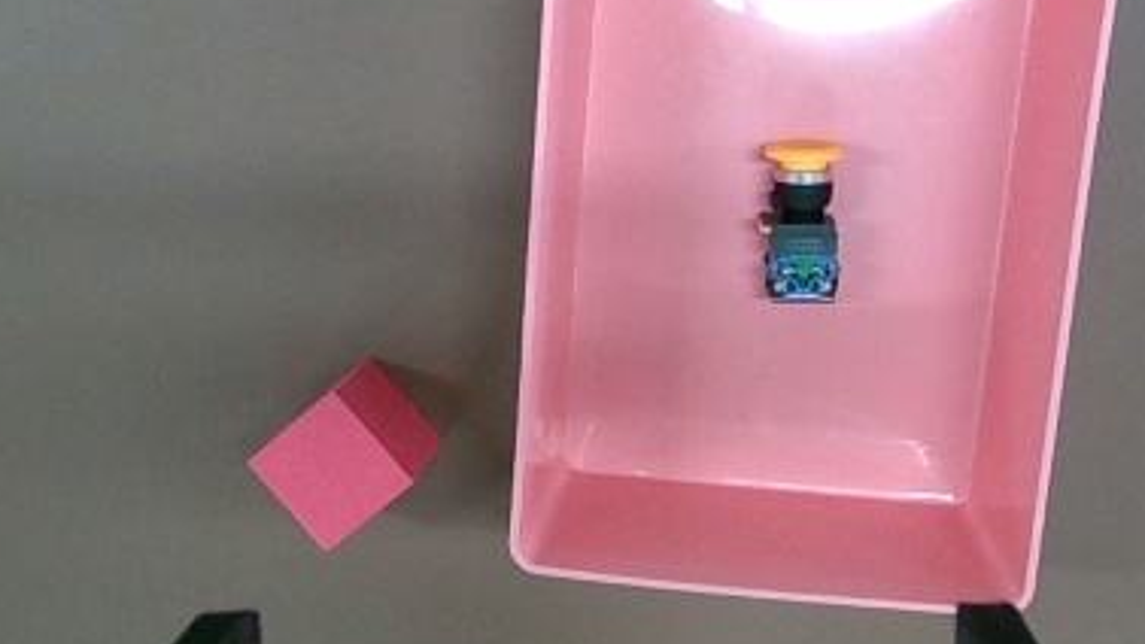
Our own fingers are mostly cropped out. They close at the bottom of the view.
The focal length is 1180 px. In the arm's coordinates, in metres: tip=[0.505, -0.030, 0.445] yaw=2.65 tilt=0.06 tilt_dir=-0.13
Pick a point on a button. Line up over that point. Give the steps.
Button: pixel (797, 220)
Spot straight below the gripper: (708, 195)
Offset right in the picture ≈ 0.044 m
Offset up in the picture ≈ -0.008 m
Picture right, in the arm's axes = (cos(yaw), sin(yaw)) = (cos(2.65), sin(2.65)) = (-0.882, 0.472)
Picture up, in the arm's axes = (-sin(yaw), cos(yaw)) = (-0.472, -0.882)
Move = offset right · picture right + offset up · picture up = 0.044 · (-0.882, 0.472) + (-0.008) · (-0.472, -0.882) = (-0.035, 0.028) m
New position = tip + move = (0.505, -0.030) + (-0.035, 0.028) = (0.470, -0.002) m
Distance to move = √((-0.035)² + 0.028²) = 0.045 m
Already lined up (within 0.02 m)? 0.045 ≥ 0.02, so no
